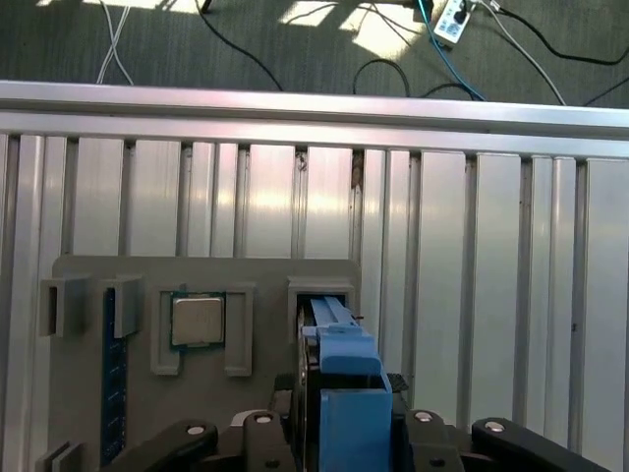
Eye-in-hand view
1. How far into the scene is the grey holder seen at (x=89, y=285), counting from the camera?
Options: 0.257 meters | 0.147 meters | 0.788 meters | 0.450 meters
0.257 meters
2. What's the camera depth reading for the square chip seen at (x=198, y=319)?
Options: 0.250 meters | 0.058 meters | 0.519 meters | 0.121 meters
0.250 meters
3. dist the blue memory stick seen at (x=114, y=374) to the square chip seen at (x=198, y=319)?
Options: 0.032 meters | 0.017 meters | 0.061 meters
0.061 meters
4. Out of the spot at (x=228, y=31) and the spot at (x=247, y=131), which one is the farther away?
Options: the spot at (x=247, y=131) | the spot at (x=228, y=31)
the spot at (x=228, y=31)
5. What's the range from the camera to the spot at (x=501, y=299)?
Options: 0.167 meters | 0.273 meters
0.273 meters
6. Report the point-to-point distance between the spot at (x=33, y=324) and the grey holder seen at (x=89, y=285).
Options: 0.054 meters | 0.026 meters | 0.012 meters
0.054 meters
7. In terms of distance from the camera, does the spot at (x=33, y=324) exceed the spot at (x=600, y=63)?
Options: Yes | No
No
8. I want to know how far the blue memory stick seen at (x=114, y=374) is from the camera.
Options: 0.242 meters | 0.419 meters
0.242 meters
